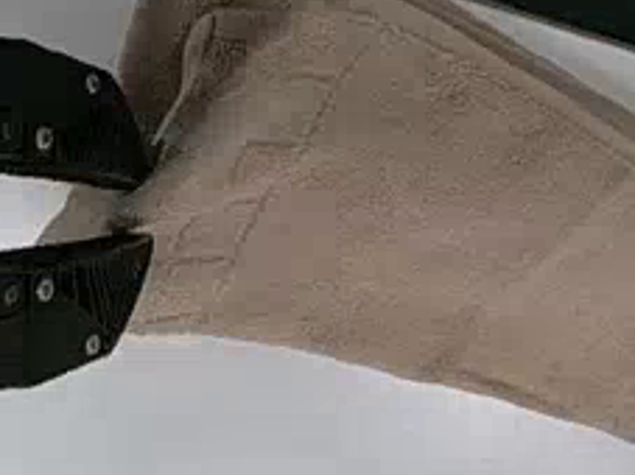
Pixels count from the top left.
Prompt: I'm trying to figure out how much farther back the brown towel at (x=454, y=199) is than the point at (x=166, y=62). Any idea?
Options: 3 inches | 1 inch | 2 inches
Response: 2 inches

Prompt: I'm trying to figure out how much farther back the point at (x=297, y=353) is than the point at (x=448, y=129). Any idea?
Options: 2 inches | 3 inches | 7 inches | 5 inches
Response: 3 inches

Prompt: I'm trying to figure out how much farther back the point at (x=174, y=398) is than the point at (x=255, y=317). Any idea?
Options: 1 inch | 2 inches
Response: 2 inches

Prompt: I'm trying to figure out how much farther back the point at (x=493, y=269) is than the point at (x=281, y=54). Any idea?
Options: 3 inches | 5 inches
Response: 3 inches

Prompt: what is distance between the brown towel at (x=454, y=199) and the point at (x=174, y=398)
Options: 8 inches | 4 inches
Response: 8 inches

